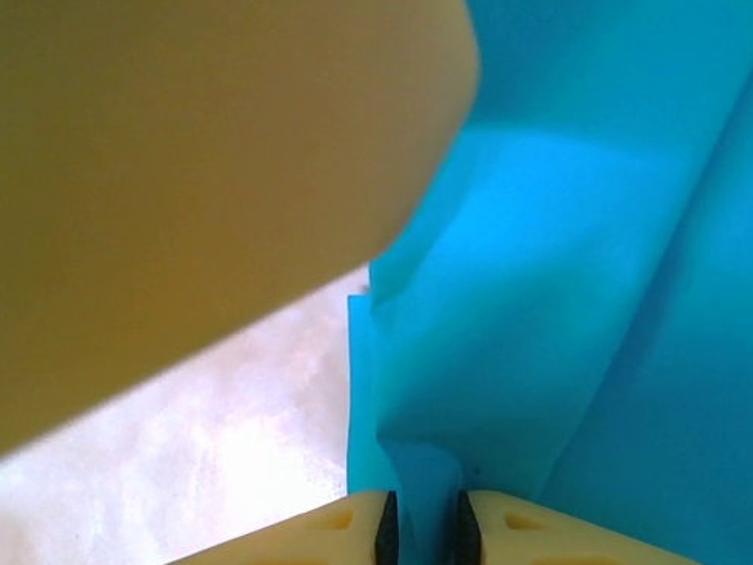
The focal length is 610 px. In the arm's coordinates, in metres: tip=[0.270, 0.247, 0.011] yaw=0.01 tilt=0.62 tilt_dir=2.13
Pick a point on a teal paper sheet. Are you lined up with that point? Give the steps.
Teal paper sheet: at (636, 322)
Going straight down, the gripper lands at: (430, 520)
Error right in the picture ~ 0.030 m
Error up in the picture ~ 0.030 m
Picture right, in the arm's axes = (cos(yaw), sin(yaw)) = (cos(0.01), sin(0.01)) = (1.000, 0.010)
Picture up, in the arm's axes = (-sin(yaw), cos(yaw)) = (-0.010, 1.000)
Move = error right * picture right + error up * picture up = 0.030 * (1.000, 0.010) + 0.030 * (-0.010, 1.000) = (0.030, 0.030) m
Target = tip + move = (0.270, 0.247) + (0.030, 0.030) = (0.300, 0.277) m
Length of the move = sqrt(0.030**2 + 0.030**2) = 0.042 m
Lined up (within 0.02 m)? 0.042 >= 0.02, so no
